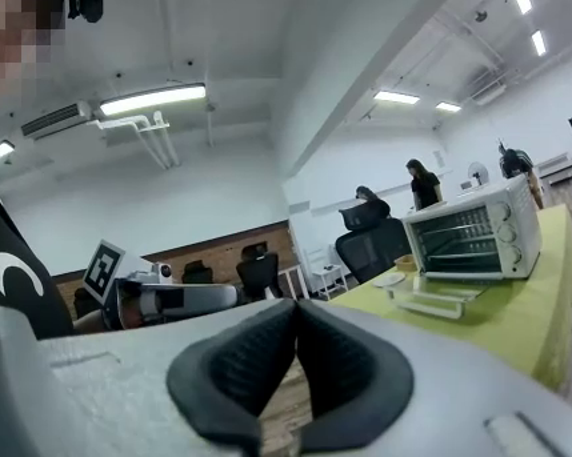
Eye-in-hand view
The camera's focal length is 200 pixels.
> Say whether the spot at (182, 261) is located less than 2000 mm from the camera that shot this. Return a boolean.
false
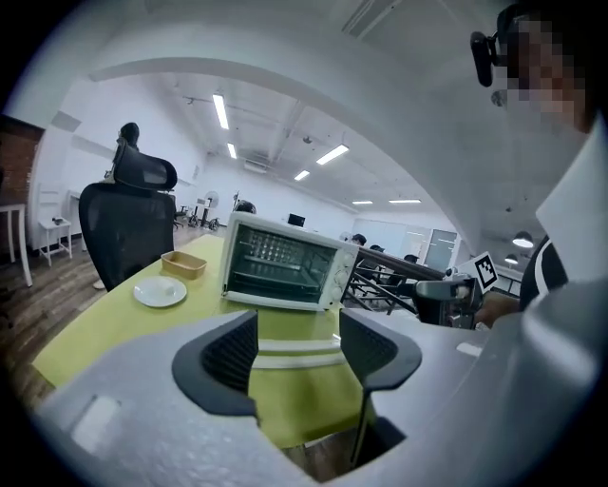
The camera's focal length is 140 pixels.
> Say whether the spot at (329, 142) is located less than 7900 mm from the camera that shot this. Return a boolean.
true
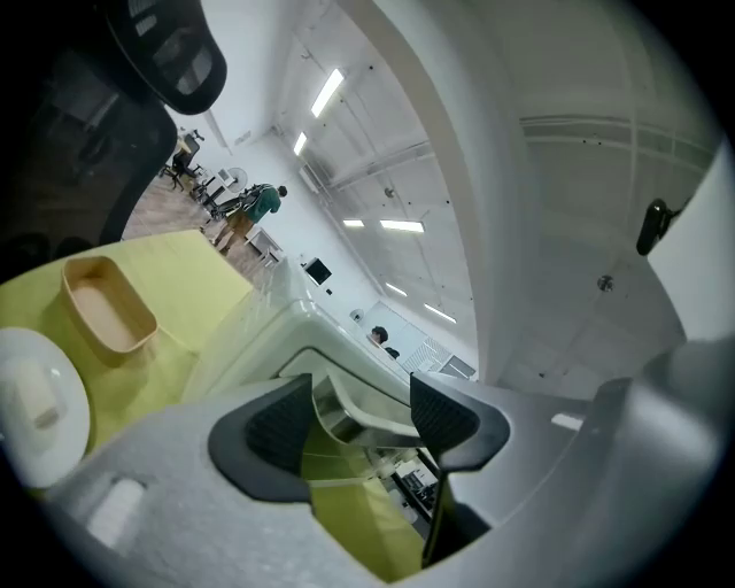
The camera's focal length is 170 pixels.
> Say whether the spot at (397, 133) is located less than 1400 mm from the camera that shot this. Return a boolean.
false
